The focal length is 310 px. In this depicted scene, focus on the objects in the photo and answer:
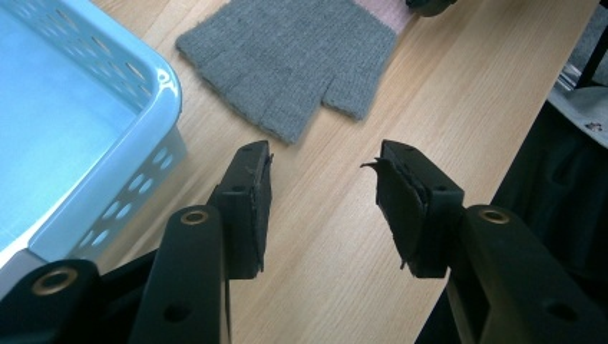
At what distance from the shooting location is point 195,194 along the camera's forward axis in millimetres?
173

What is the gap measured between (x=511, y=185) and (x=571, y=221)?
52mm

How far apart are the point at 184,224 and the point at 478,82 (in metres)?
0.228

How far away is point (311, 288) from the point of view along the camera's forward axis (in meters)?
0.175

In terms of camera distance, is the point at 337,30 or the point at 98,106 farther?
the point at 337,30

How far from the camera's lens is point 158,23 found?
0.616ft

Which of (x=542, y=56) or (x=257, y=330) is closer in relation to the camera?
(x=257, y=330)

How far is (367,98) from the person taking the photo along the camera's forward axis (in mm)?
203

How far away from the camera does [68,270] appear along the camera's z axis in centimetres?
6.1

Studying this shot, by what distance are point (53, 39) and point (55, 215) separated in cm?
12.2

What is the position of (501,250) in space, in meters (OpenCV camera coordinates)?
(0.040, 0.016, 0.063)

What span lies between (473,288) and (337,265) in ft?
0.380

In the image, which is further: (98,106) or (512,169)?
(512,169)

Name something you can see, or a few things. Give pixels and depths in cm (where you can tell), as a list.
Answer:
- light blue plastic basket (108, 93): 17.2 cm
- pink cuff (387, 9)

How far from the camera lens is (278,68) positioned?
0.195 m

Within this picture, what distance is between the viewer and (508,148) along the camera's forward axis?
218 millimetres

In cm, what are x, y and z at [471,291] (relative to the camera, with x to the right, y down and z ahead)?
(3.8, 2.7, 7.0)

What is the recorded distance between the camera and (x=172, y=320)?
52 mm
